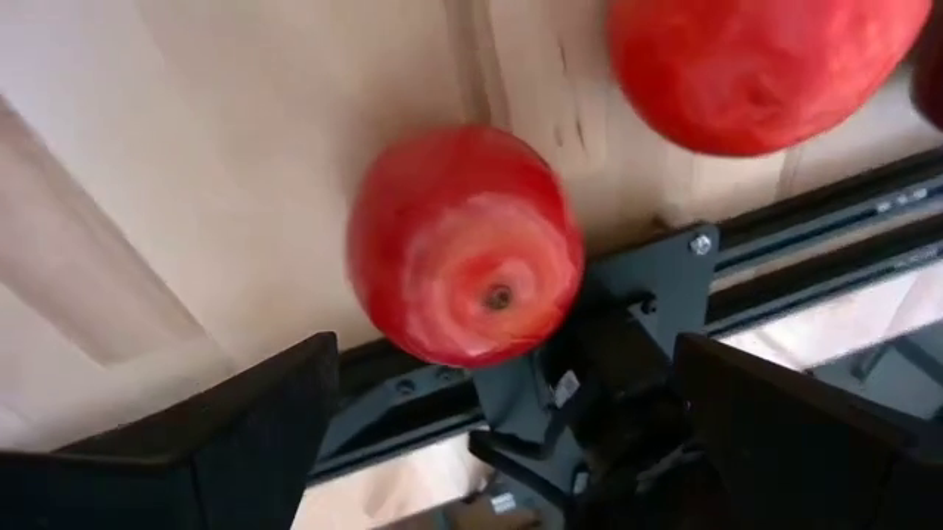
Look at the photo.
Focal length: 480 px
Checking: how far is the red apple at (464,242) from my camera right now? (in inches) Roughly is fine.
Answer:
5
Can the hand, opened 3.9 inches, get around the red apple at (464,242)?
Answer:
Yes
